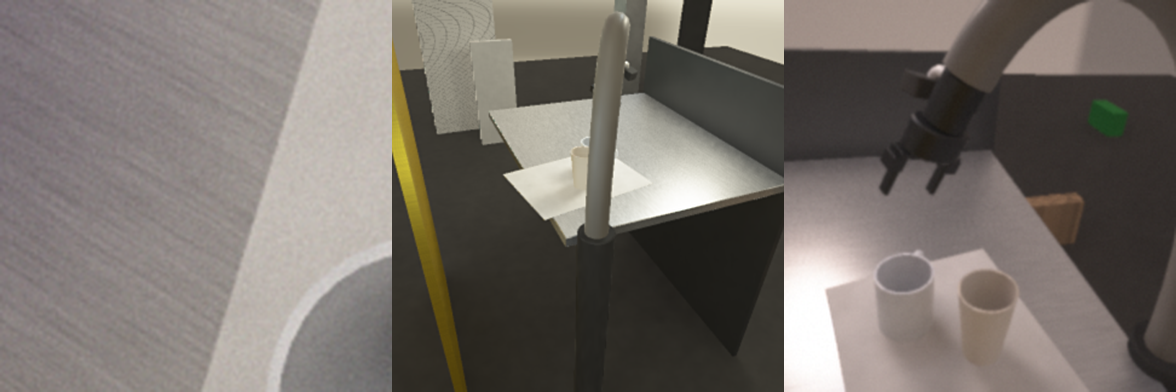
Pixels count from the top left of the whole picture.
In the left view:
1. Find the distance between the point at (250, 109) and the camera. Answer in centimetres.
roughly 32.6 centimetres
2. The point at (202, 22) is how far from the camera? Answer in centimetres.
roughly 33.6 centimetres
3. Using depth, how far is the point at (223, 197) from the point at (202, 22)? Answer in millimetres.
roughly 58 millimetres
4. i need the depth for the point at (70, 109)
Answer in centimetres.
roughly 36.1 centimetres
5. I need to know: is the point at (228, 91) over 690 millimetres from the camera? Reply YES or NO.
NO
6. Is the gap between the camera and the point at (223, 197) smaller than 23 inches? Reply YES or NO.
YES
